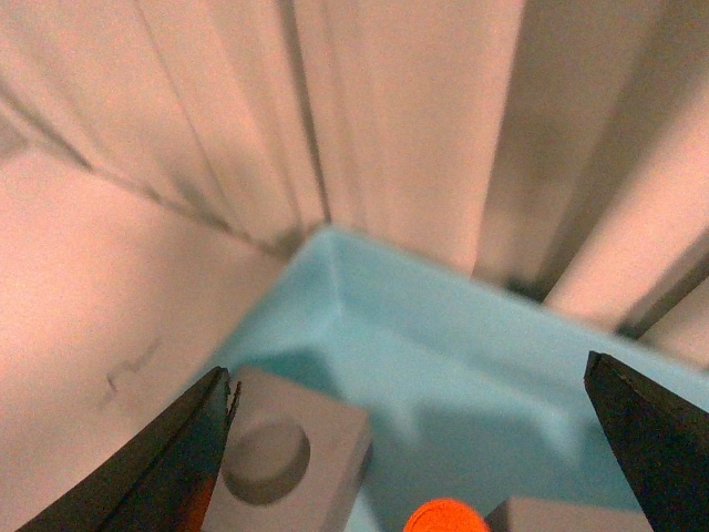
[request] Of the spot at (x=551, y=294) and the spot at (x=499, y=426), which sits deeper in the scene?
[reply] The spot at (x=499, y=426).
[request] Estimate the distance between the camera and the spot at (x=302, y=365).
[reply] 353 mm.
[request] Find out if the spot at (x=461, y=261) is farther than 100 mm from the camera
Write 1 for yes and 0 for no.
[reply] 1
[request] Does the spot at (x=666, y=290) lie farther from the camera than the spot at (x=113, y=272)? Write 1 for yes and 0 for no.
[reply] 0
